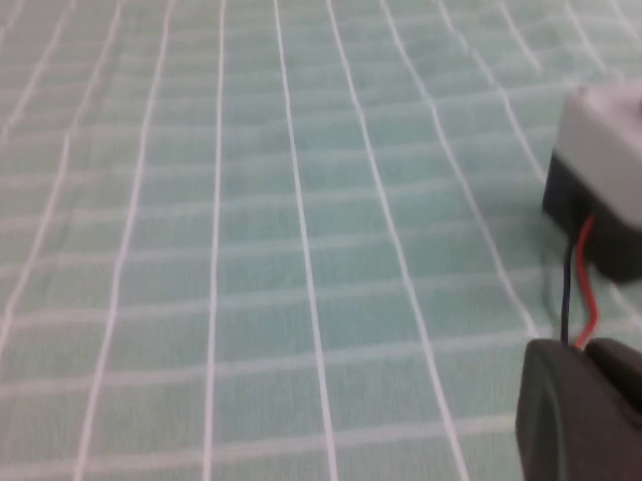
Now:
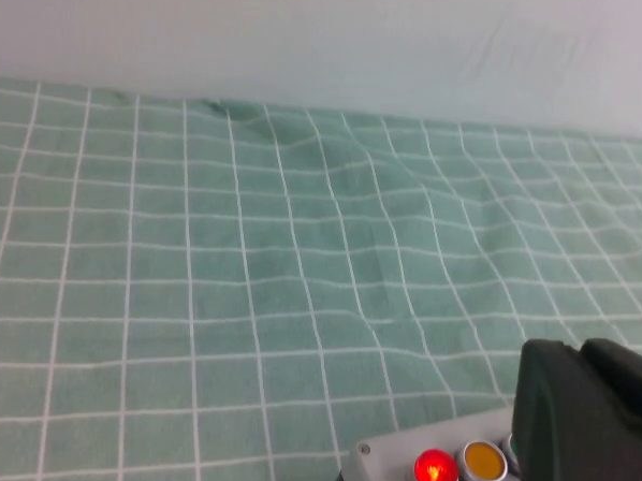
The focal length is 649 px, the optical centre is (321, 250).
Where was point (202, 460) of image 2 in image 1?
[385, 183]
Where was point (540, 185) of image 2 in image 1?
out of view
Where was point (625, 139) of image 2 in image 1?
out of view
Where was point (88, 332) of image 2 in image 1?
[250, 108]
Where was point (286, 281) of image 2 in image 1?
[449, 59]
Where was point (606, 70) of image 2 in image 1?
out of view
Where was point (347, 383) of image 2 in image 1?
[539, 119]
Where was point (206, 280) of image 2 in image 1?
[363, 68]
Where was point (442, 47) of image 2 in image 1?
out of view
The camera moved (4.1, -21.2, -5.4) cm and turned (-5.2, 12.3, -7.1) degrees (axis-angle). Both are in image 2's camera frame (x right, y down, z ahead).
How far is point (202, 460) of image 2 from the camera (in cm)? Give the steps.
Match in image 1: (385, 183)
Lens distortion: small
Without the rotation = (385, 183) rotated by (5.2, -12.3, 7.1) degrees = (257, 122)
Parallax in y = 122 − 460 = -338 px
Pixels from centre = 122 − 250 = -128 px
Depth = (focal length × move down − pixels from centre × move ahead) / parallax = (649 × (-21.2) − (-128) × (-5.4)) / (-338) = (-13758.8 − 691.2) / (-338) = -14450 / (-338) = 42.8 cm
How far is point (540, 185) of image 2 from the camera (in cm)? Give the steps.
Match in image 1: out of view, so can't triangulate
Estimated depth ≈ 73.1 cm
